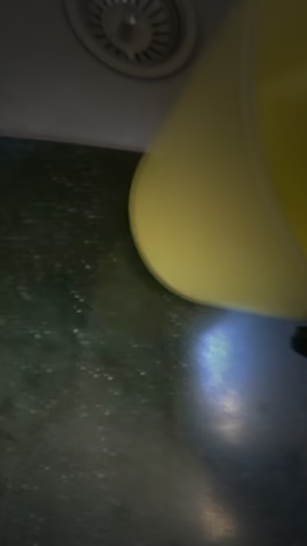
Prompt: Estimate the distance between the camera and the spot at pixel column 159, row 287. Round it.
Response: 0.15 m

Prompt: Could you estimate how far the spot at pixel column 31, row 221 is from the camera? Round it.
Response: 0.15 m

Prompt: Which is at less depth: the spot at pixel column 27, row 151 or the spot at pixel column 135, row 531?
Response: The spot at pixel column 135, row 531

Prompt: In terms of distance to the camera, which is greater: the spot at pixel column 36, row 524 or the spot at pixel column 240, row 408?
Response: The spot at pixel column 240, row 408

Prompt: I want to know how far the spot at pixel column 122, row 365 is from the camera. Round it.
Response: 0.14 m

